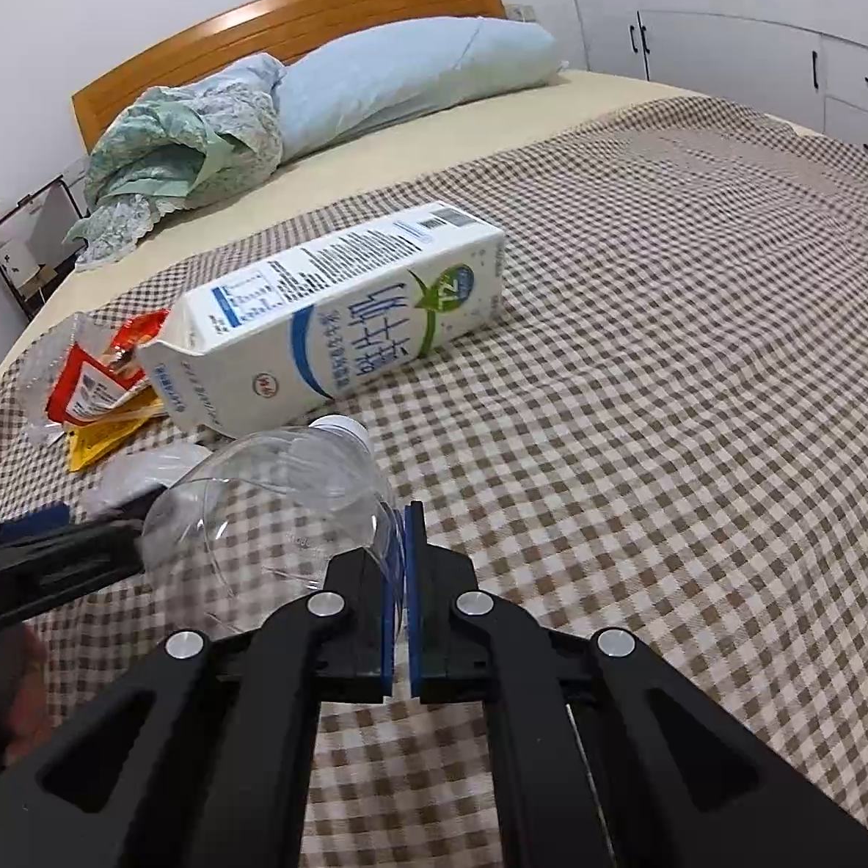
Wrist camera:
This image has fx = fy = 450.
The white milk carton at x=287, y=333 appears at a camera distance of 22 cm.
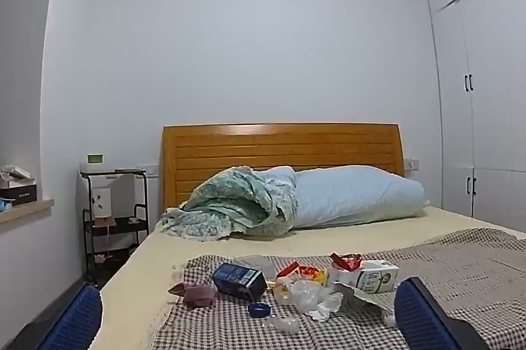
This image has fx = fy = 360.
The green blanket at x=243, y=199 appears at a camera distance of 165 cm.
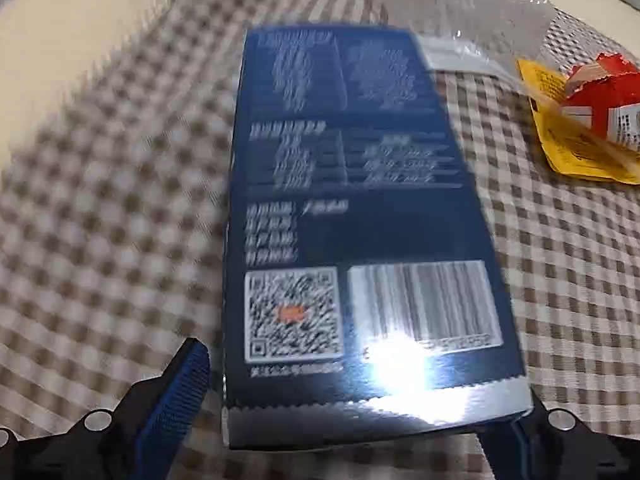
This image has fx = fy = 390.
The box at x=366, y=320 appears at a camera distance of 8 cm.
